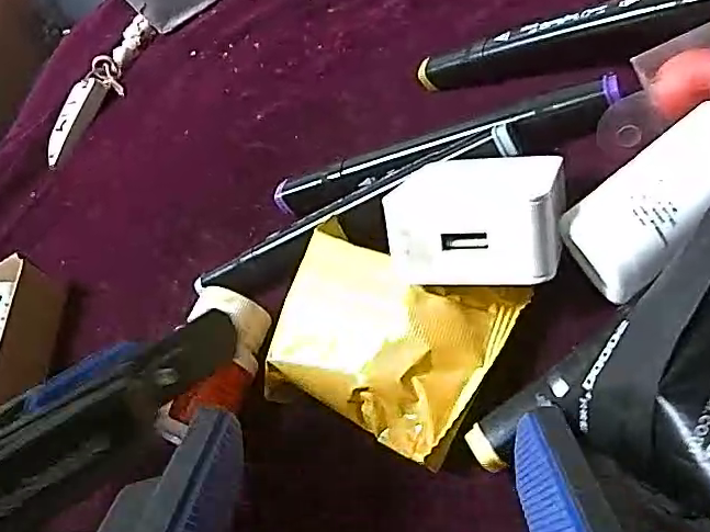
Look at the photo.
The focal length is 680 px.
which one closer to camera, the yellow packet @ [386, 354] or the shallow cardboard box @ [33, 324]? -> The yellow packet
